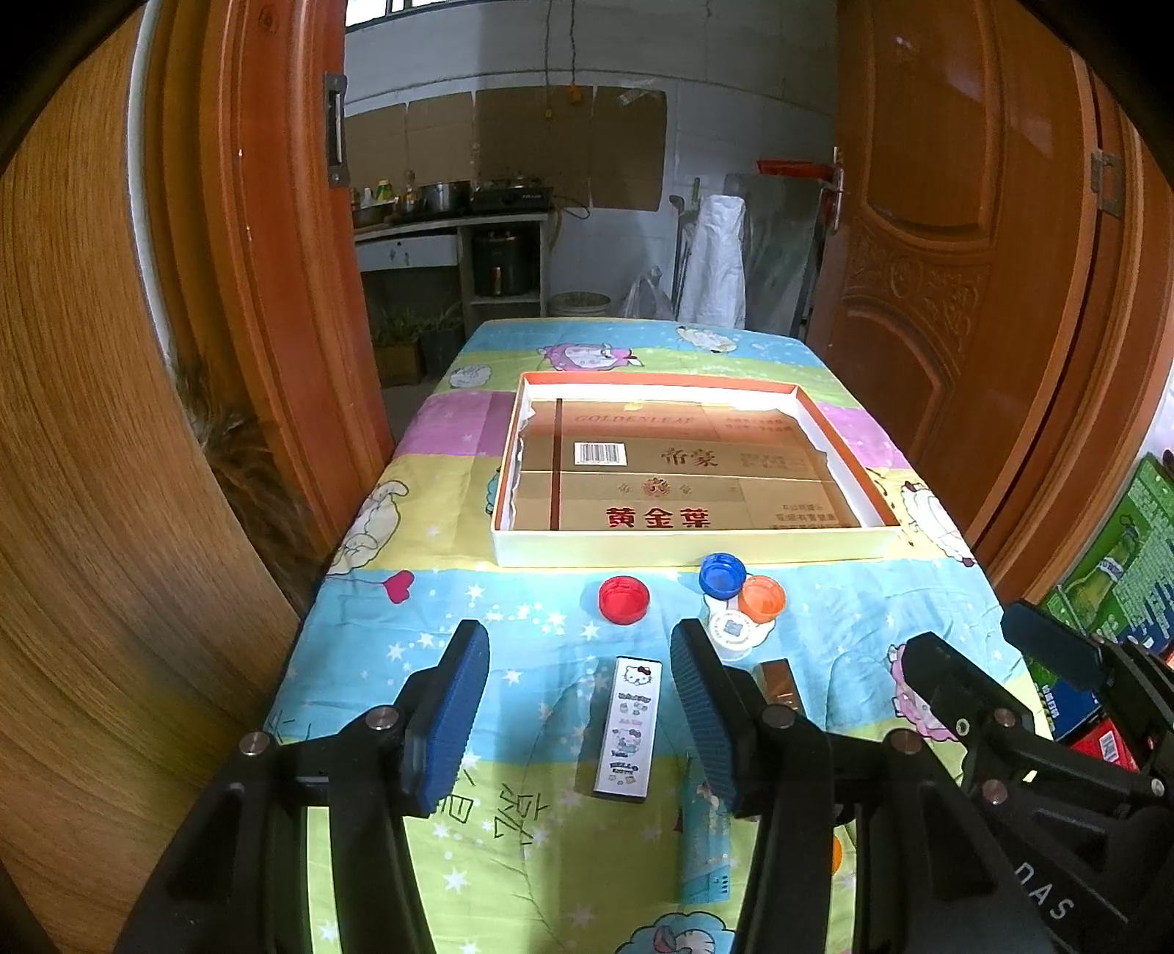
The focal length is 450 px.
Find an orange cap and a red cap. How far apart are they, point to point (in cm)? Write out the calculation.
Orange cap: at (761, 598), depth: about 26.2 cm
Red cap: at (624, 598), depth: about 26.7 cm
Difference across the image: about 8.7 cm
Depth difference = 26.7 - 26.2 = 0.5 cm
Distance = sqrt(difference across the image^2 + depth difference^2) = sqrt(8.7^2 + 0.5^2) = 8.7 cm
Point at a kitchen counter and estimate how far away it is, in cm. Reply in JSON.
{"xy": [456, 220], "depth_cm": 140.8}
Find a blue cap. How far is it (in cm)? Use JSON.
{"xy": [721, 574], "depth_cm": 27.8}
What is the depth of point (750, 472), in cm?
36.3
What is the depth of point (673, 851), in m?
0.162
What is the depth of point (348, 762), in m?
0.061
